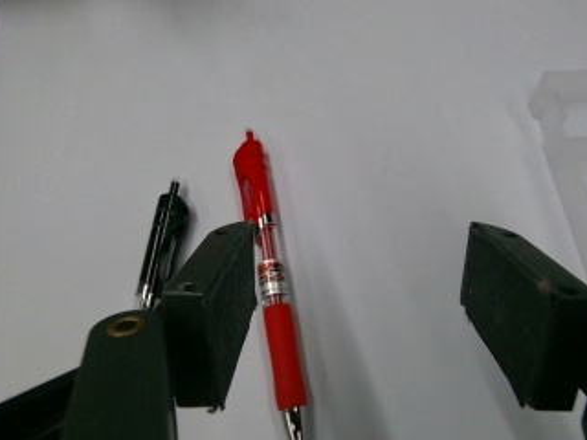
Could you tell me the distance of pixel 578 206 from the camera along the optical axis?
0.538ft

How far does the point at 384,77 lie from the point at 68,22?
21.7 centimetres

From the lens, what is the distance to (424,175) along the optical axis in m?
0.192

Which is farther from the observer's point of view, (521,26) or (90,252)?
(521,26)

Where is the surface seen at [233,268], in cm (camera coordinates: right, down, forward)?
(-1.2, 1.0, 8.4)

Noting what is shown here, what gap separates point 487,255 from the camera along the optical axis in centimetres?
8.8

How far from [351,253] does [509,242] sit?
0.095 meters

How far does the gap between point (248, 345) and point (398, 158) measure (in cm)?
11.4

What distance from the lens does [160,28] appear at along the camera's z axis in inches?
10.50

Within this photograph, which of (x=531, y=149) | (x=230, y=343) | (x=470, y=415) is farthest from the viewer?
(x=531, y=149)

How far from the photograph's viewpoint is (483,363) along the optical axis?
0.150 meters

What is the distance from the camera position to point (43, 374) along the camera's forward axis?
0.169 metres

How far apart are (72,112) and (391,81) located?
0.185 metres

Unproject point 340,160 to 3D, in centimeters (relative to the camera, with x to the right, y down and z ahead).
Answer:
(2.4, -3.0, 20.2)

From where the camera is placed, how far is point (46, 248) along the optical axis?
0.647 feet

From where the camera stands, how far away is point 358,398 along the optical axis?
15.0 cm

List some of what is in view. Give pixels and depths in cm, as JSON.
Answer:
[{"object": "red pen", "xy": [268, 275], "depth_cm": 16.6}, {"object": "black pen", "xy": [162, 242], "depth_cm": 18.0}]

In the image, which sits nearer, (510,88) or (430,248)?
(430,248)
